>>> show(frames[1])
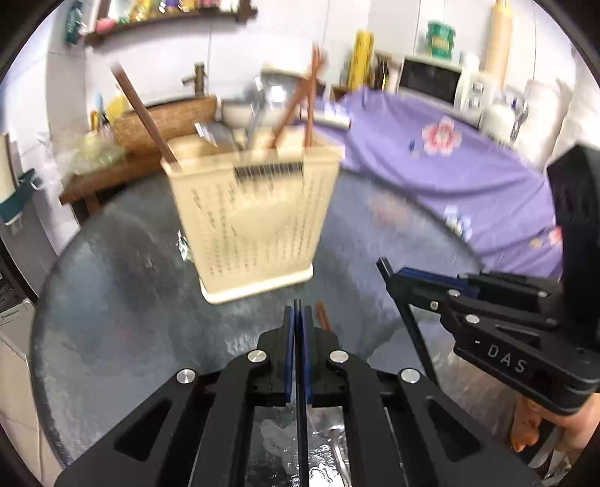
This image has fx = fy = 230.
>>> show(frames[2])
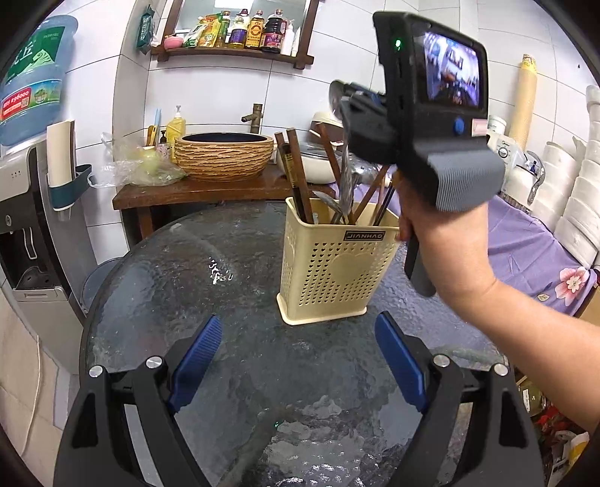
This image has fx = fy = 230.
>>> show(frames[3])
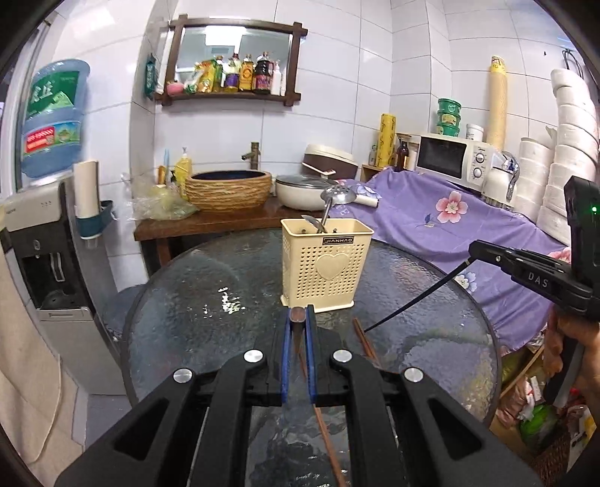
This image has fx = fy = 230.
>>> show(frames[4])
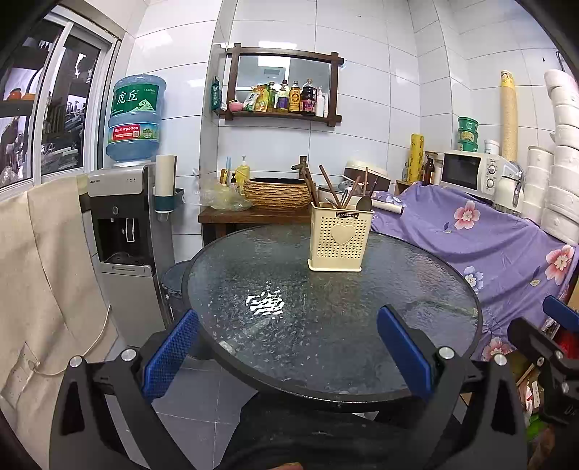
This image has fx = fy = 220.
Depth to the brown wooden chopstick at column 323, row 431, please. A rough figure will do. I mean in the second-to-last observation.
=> ~211 mm
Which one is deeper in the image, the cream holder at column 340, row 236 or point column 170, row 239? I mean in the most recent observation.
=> Point column 170, row 239
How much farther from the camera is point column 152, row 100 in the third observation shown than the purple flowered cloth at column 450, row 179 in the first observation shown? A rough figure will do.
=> 140 mm
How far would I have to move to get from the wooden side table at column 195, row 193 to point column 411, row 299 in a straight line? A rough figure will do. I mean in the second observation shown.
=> ~660 mm
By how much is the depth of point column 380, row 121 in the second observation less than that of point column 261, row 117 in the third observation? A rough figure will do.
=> 983 mm
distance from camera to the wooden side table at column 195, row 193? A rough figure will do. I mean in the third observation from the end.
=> ~655 mm
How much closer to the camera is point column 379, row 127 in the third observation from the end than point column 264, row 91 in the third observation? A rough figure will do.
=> 823 mm
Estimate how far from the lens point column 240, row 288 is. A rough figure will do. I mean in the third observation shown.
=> ~464 mm
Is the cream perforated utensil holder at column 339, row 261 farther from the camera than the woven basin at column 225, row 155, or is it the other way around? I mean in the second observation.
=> The woven basin
